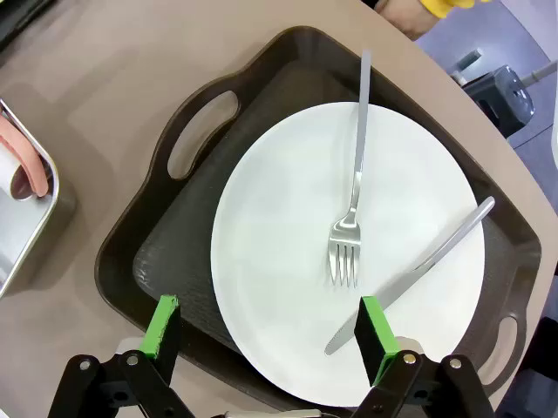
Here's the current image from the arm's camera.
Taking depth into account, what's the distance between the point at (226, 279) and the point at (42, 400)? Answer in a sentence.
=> Going straight from the point at (226, 279) to the point at (42, 400) covers 21.4cm.
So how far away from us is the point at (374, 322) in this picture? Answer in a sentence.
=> The photo places the point at (374, 322) at a depth of 11.4cm.
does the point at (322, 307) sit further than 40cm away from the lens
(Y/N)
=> N.
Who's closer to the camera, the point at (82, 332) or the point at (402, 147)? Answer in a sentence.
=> Measured from the camera, the closer of the point at (82, 332) and the point at (402, 147) is the point at (82, 332).
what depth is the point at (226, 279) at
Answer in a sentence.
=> Measured from the camera, the point at (226, 279) is 21.9cm away.
